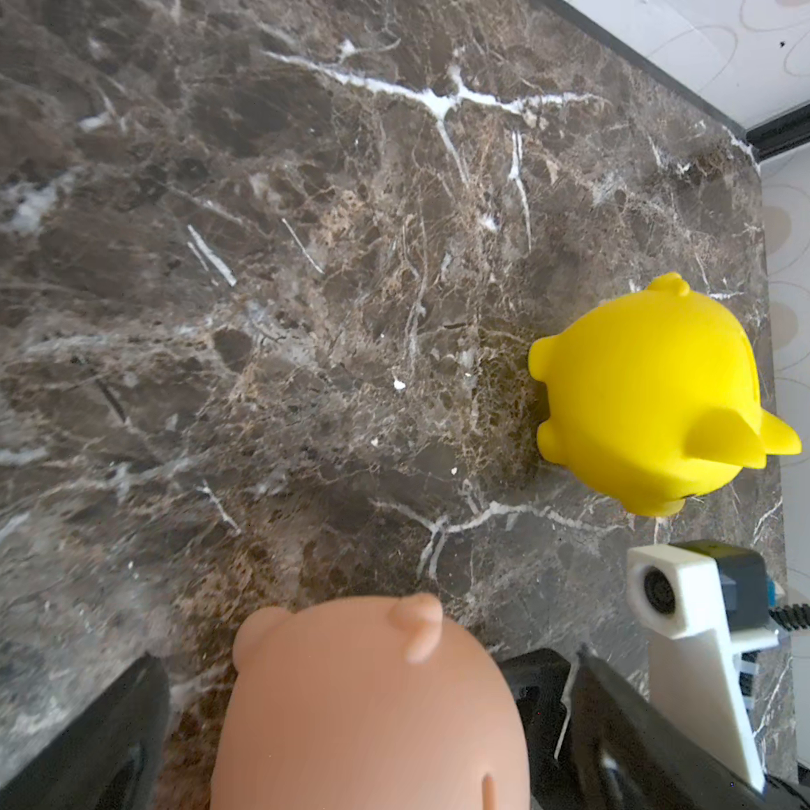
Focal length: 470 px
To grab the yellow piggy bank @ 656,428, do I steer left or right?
Right.

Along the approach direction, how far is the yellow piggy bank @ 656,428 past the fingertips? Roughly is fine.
0.14 meters.

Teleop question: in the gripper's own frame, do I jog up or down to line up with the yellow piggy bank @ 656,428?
Down.

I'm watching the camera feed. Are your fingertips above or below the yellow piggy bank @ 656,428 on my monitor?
Below.

